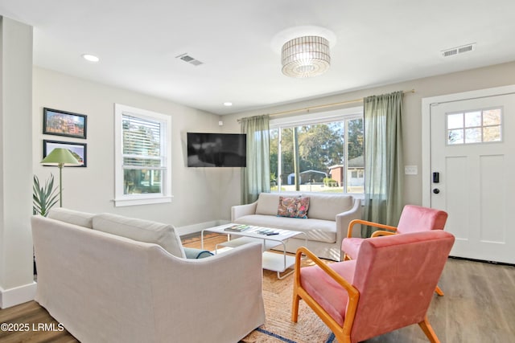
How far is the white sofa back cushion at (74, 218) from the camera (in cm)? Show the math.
Endpoints: (49, 211), (92, 221)
Physical size ≈ 32.5 cm
Size in pixels = √((92 − 49)² + (221 − 211)²) = 44 px
Focal length ≈ 270 px
Distance = focal length × physical size ÷ size in pixels = 270 × 32.5 ÷ 44 = 199.4 cm
